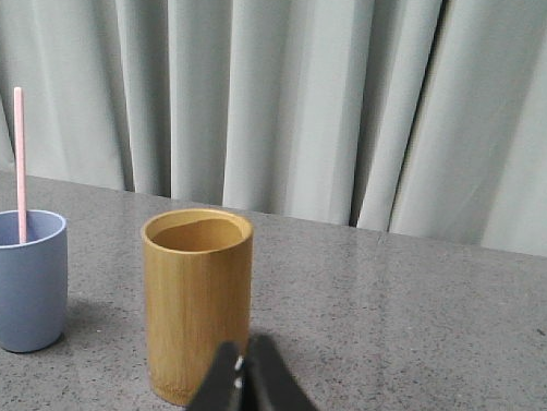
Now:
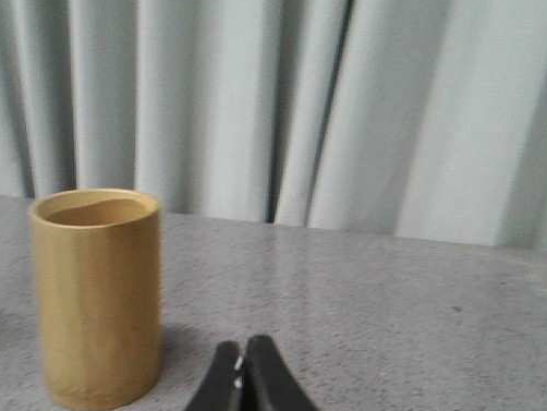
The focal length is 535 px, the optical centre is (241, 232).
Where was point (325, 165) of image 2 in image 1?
[412, 172]
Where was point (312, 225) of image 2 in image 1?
[395, 230]
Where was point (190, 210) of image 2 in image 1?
[274, 210]
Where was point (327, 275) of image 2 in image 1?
[408, 286]
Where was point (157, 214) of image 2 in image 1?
[251, 239]
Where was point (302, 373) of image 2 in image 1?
[378, 388]
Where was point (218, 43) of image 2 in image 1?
[311, 50]
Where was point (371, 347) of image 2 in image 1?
[448, 366]
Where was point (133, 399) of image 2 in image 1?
hidden
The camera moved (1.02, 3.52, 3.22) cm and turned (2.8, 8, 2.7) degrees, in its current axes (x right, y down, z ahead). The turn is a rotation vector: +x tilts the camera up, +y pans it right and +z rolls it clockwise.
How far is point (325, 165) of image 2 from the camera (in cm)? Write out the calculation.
Same point in image 1: (412, 172)
Lens distortion: small
Without the rotation = (412, 172) rotated by (-2.8, -8, -2.7) degrees = (330, 194)
Shift in y = 194 − 165 = 29 px
Pixels from centre = 194 − 232 = -38 px
Depth = (focal length × move down − pixels from centre × move ahead) ÷ shift = (535 × 3.52 − (-38) × 3.22) ÷ 29 = (1883.2 − (-122.36)) ÷ 29 = 2005.56 ÷ 29 = 69.2 cm
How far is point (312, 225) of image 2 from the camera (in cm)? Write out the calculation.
Same point in image 1: (395, 230)
Lens distortion: small
Without the rotation = (395, 230) rotated by (-2.8, -8, -2.7) degrees = (317, 251)
Shift in y = 251 − 225 = 26 px
Pixels from centre = 251 − 232 = 19 px
Depth = (focal length × move down − pixels from centre × move ahead) ÷ shift = (535 × 3.52 − 19 × 3.22) ÷ 26 = (1883.2 − 61.18) ÷ 26 = 1822.02 ÷ 26 = 70.1 cm
